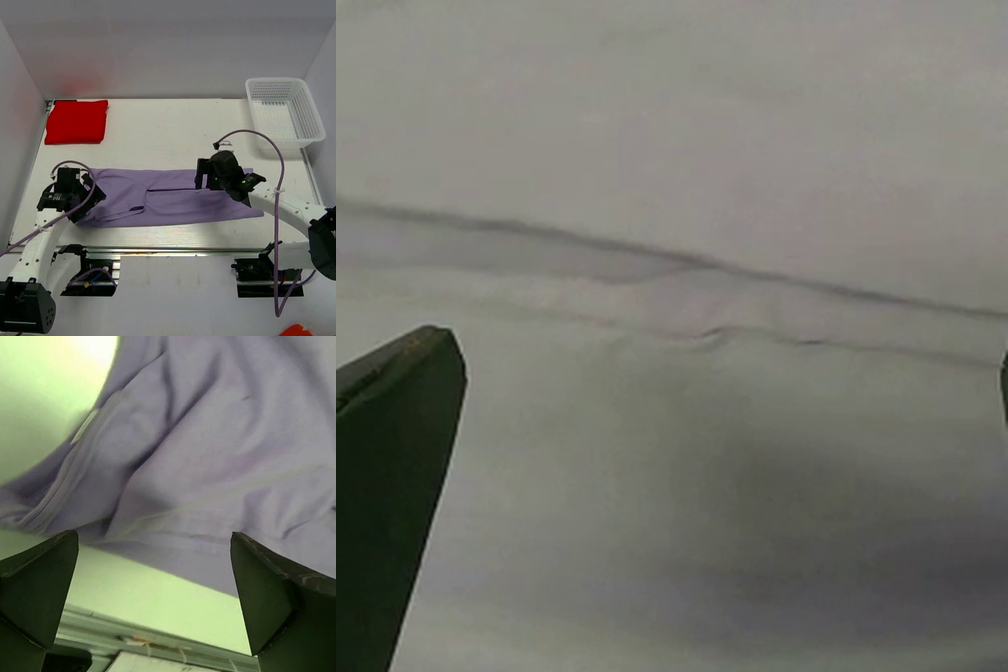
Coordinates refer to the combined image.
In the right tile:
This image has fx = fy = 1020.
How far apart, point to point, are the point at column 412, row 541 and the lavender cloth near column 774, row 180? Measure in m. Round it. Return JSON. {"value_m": 0.12}
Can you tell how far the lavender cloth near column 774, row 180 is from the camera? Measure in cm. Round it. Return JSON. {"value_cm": 22}
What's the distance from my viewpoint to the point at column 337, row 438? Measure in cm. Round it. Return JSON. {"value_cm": 11}
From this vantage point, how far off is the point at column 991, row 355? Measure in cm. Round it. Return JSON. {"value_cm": 21}
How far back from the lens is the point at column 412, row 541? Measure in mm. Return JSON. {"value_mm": 138}
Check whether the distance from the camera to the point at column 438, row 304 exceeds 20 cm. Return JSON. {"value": true}
